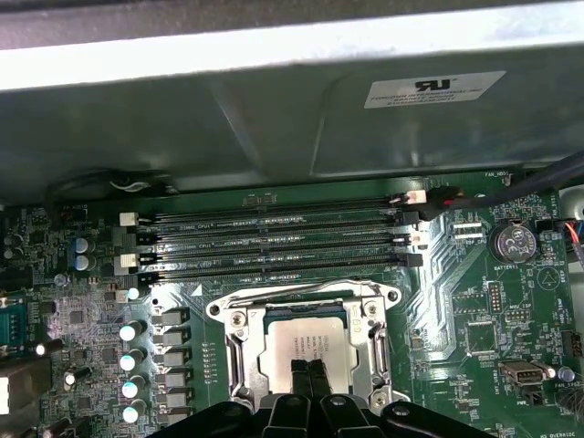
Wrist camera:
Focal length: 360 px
Q: Find the distance between the spot at pixel x=221, y=261 and the camera. Measure in inches. Number only.
A: 7.5
Q: Find the distance between the cpu at x=303, y=342 and the camera. Measure in inches. Number only.
A: 7.1
Q: Find the distance between the spot at pixel x=188, y=136 and the camera. Measure in inches. Number only.
A: 4.5
Q: Find the distance between the green motherboard at x=456, y=311 and the camera. Measure in inches. Number only.
A: 7.5
Q: Find the distance between the spot at pixel x=406, y=378 and the camera. Measure in inches. Number only.
A: 7.4
Q: Find the distance between the spot at pixel x=93, y=183 and the camera. Measure in inches. Number only.
A: 6.2
Q: Estimate the camera's range to the spot at pixel x=534, y=401. Measure in inches. Number only.
A: 7.1
Q: 10 inches — is the spot at pixel x=8, y=344 closer than that to the camera? Reply YES or NO.
A: YES
